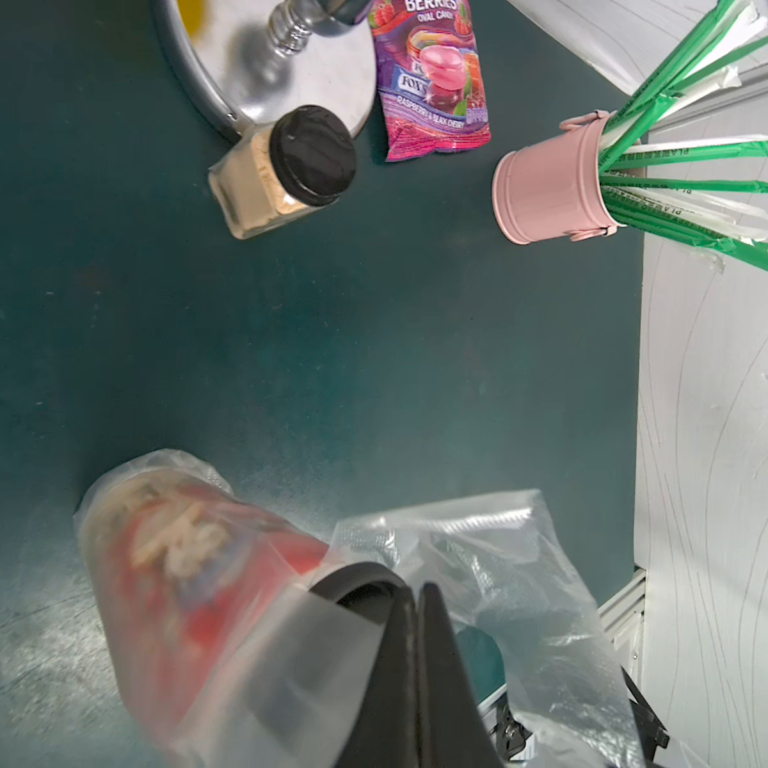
If the image were flipped horizontally, which would be further left, the black lid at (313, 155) or the green straw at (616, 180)? Return JSON.
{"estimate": "the green straw"}
Of the statements the green straw is nearer or the black lid is nearer, regarding closeness to the lens, which one is an error? Return JSON.
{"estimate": "the green straw is nearer"}
When the green straw and the black lid are slid together sideways, which edge of the black lid makes contact, left or right? Return JSON.
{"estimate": "right"}
Pulled directly away from the camera, would the green straw lead the way ahead of the black lid? Return JSON.
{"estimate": "yes"}
